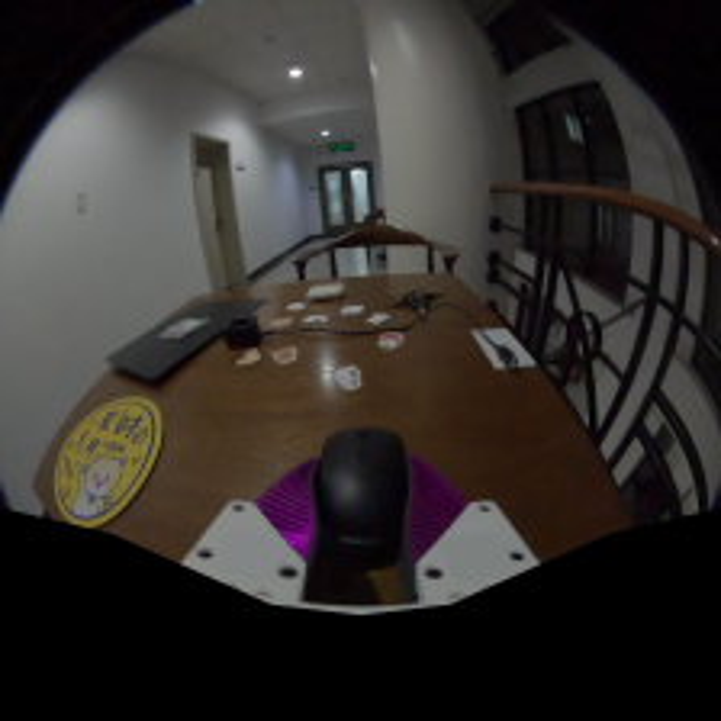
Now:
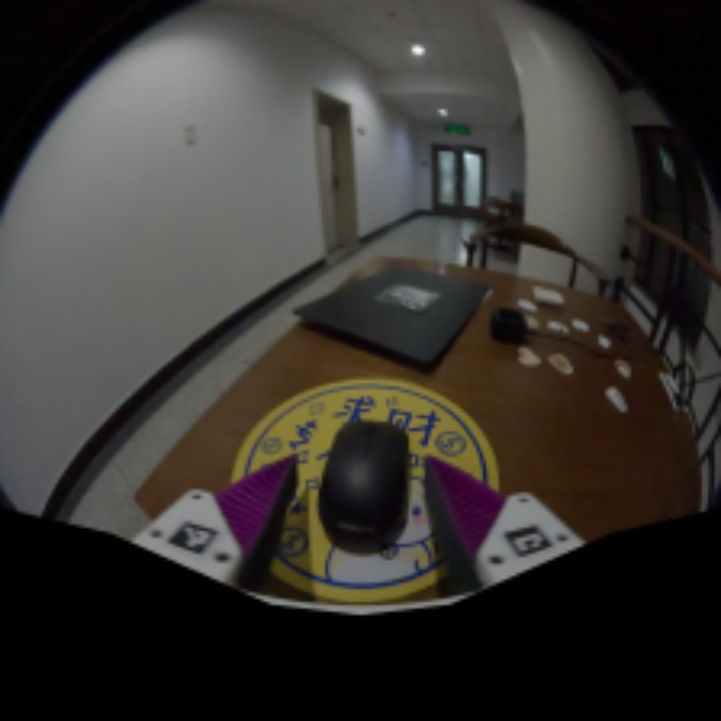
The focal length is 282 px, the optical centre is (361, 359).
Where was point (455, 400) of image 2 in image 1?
[159, 405]
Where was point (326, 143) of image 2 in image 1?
[206, 185]
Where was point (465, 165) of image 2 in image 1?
[351, 182]
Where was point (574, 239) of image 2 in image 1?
[433, 228]
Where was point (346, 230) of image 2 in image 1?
[233, 270]
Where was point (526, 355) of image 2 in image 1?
[248, 356]
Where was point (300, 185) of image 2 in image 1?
[181, 233]
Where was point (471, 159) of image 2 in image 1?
[357, 175]
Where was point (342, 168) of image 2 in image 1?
[224, 209]
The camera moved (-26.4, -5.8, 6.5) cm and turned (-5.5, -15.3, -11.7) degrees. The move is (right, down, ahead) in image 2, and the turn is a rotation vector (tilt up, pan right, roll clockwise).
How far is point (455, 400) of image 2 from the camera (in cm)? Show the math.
Match in image 1: (159, 405)
Lens distortion: too large to triangulate
Estimated depth ≈ 27.4 cm
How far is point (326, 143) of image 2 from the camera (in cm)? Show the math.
Match in image 1: (206, 185)
Lens distortion: too large to triangulate
Estimated depth ≈ 264.3 cm
